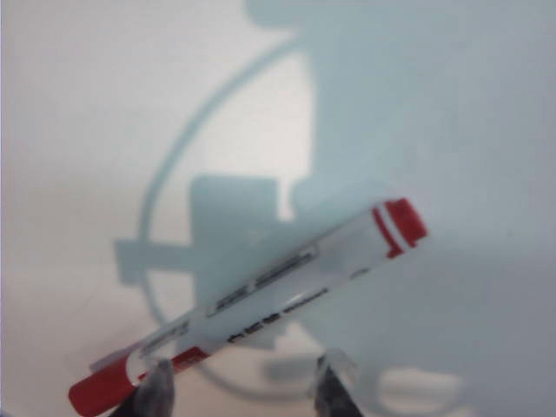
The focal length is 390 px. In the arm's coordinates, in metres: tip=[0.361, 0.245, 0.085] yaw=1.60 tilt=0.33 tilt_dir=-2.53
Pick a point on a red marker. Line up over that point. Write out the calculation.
Red marker: at (247, 306)
Spot straight below the gripper: (271, 305)
Error right in the image ≈ -0.007 m
Error up in the image ≈ -0.002 m
Image right, in the arm's axes = (cos(yaw), sin(yaw)) = (cos(1.60), sin(1.60)) = (-0.029, 1.000)
Image up, in the arm's axes = (-sin(yaw), cos(yaw)) = (-1.000, -0.029)
Move = error right × image right + error up × image up = -0.007 × (-0.029, 1.000) + (-0.002) × (-1.000, -0.029) = (0.002, -0.007) m
Goal = tip + move = (0.361, 0.245) + (0.002, -0.007) = (0.363, 0.238) m
Distance to move = √(0.002² + (-0.007)²) = 0.007 m
Lined up already (within 0.02 m)? 0.007 < 0.02, so yes
